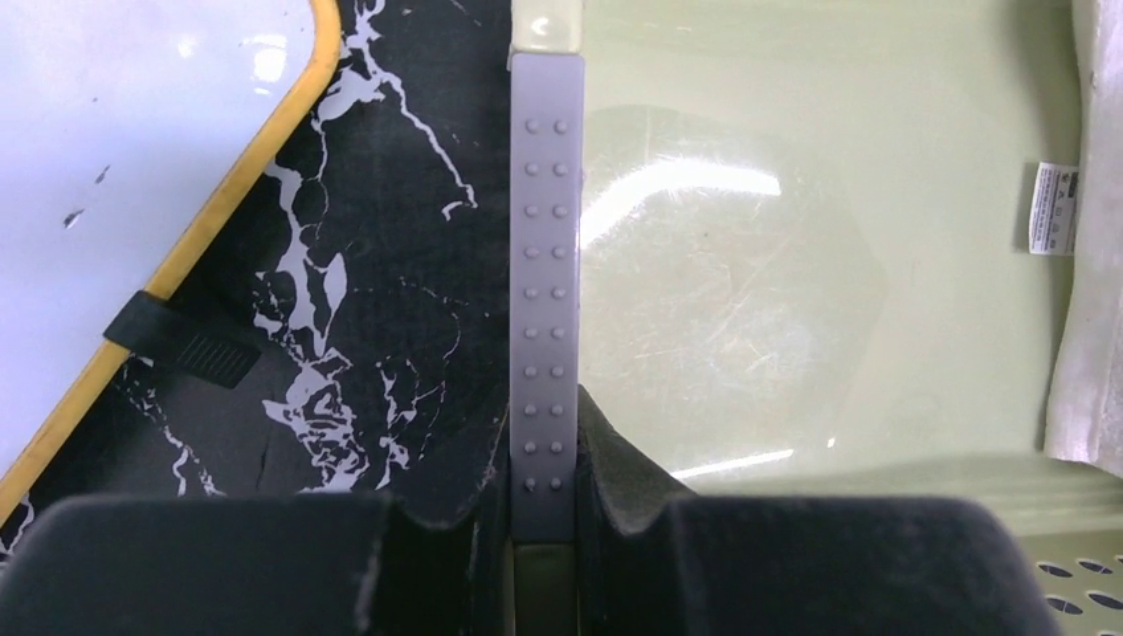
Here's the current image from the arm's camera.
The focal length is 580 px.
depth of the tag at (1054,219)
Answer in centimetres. 18.7 centimetres
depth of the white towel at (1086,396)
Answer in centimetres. 18.7 centimetres
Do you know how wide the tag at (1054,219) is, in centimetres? 1.5 centimetres
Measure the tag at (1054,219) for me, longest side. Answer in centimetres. 2.9 centimetres
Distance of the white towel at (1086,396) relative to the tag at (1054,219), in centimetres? 6.0 centimetres
